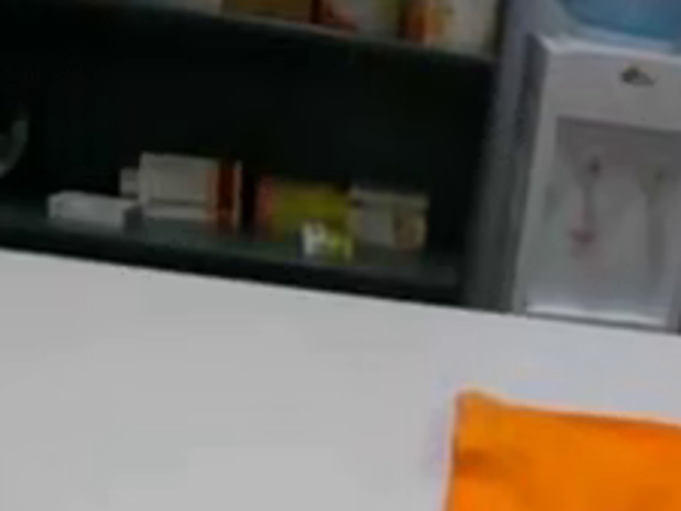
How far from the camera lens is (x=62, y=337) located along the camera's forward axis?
1.749 feet

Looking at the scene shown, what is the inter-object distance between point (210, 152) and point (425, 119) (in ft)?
1.36

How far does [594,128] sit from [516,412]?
1158mm

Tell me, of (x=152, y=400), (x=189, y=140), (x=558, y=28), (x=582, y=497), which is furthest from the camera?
(x=189, y=140)

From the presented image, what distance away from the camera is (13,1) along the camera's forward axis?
1958 millimetres

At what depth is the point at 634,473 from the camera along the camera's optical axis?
0.42m

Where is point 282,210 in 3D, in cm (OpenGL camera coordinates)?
(-9.6, 8.0, -190.0)

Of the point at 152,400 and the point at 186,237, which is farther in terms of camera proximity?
the point at 186,237

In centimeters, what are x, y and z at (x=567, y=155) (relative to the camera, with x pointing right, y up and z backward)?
(36.2, 15.9, -156.5)

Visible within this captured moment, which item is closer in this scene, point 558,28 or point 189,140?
point 558,28

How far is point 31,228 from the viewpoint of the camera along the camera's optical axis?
177.3cm

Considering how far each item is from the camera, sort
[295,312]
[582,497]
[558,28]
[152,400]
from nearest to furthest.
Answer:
[582,497], [152,400], [295,312], [558,28]

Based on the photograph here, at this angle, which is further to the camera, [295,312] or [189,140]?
[189,140]

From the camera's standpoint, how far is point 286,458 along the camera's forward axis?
1.422 feet

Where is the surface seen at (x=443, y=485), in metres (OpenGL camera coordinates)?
(0.044, -0.098, -0.419)

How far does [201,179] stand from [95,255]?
29.9 cm

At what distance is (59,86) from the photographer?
6.530ft

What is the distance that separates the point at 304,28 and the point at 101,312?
1165 millimetres

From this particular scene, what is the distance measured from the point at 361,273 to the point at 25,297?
1.16 metres

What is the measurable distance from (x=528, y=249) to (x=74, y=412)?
1228mm

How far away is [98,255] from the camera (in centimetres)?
203.3

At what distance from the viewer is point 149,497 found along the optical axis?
1.311 feet

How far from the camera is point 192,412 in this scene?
46.7cm
